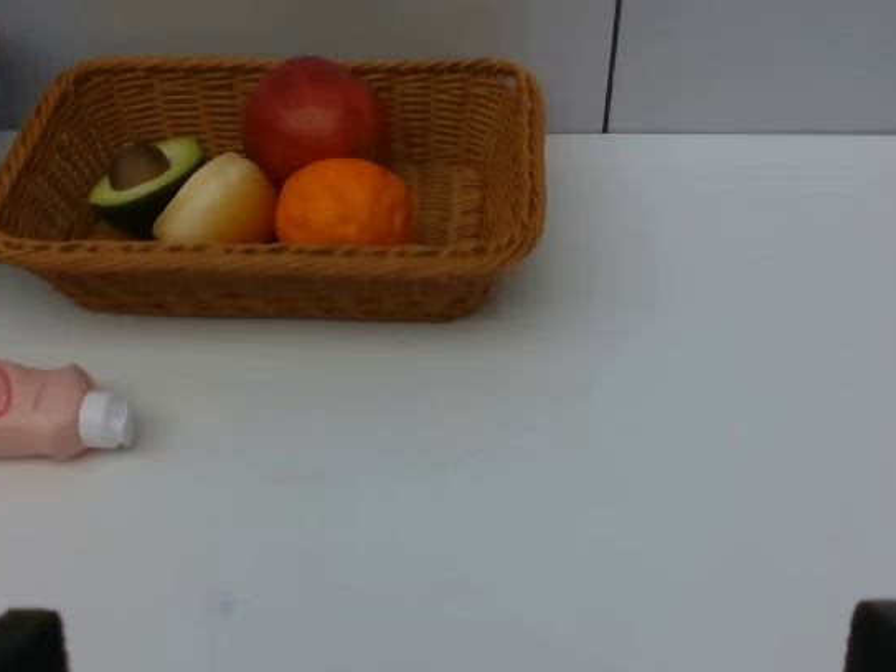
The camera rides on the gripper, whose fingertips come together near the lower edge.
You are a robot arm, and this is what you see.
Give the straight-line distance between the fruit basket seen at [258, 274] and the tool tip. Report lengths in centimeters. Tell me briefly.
Distance is 39.2 centimetres.
